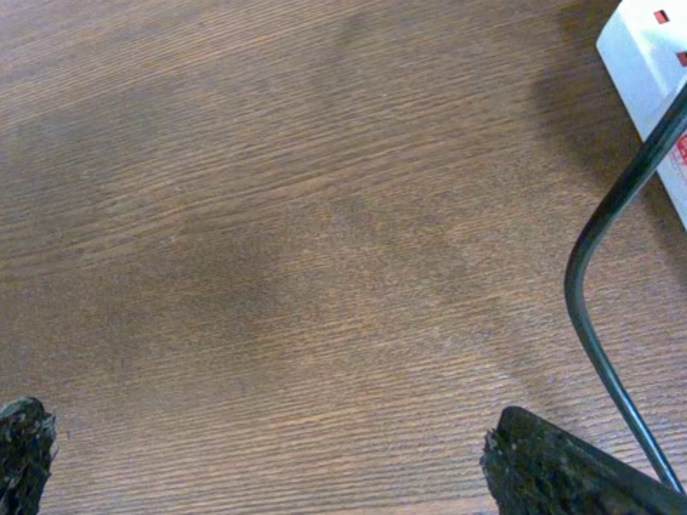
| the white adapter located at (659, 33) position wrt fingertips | 16cm right, then 8cm up, then 14cm forward |
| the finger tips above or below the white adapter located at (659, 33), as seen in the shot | below |
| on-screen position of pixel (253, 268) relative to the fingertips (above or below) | above |
